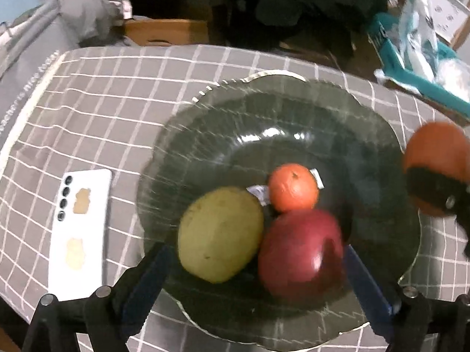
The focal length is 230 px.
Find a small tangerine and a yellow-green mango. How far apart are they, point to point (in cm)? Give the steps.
Small tangerine: at (293, 187), depth ≈ 18.2 cm
Yellow-green mango: at (220, 235), depth ≈ 15.3 cm
Gap across the image ≈ 6.3 cm
Depth gap = 18.2 - 15.3 = 2.9 cm
Straight-line distance = sqrt(gap across the image^2 + depth gap^2) = sqrt(6.3^2 + 2.9^2) = 6.9 cm
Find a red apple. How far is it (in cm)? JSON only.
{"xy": [300, 253], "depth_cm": 13.5}
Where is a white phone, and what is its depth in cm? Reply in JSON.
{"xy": [79, 227], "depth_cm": 17.9}
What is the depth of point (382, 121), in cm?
19.7
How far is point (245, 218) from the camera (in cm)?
16.4
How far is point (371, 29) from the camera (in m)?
0.43
